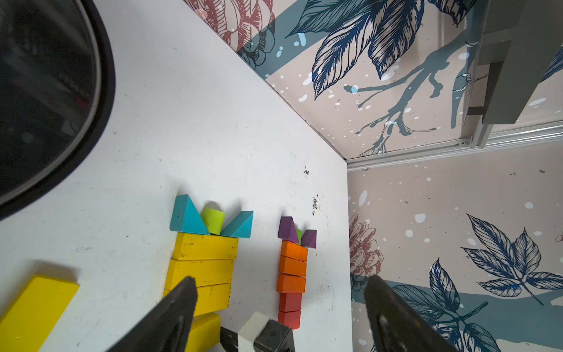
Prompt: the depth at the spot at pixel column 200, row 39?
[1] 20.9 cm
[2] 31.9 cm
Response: 2

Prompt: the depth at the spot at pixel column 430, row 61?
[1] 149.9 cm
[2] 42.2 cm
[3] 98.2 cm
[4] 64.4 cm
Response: 2

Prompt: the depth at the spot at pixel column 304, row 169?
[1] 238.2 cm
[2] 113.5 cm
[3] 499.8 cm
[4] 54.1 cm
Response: 4

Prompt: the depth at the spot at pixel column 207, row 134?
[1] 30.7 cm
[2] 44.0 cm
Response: 1

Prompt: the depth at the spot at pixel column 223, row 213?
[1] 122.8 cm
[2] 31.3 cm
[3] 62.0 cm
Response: 2

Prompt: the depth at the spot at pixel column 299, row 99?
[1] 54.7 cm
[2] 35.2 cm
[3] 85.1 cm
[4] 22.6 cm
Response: 1

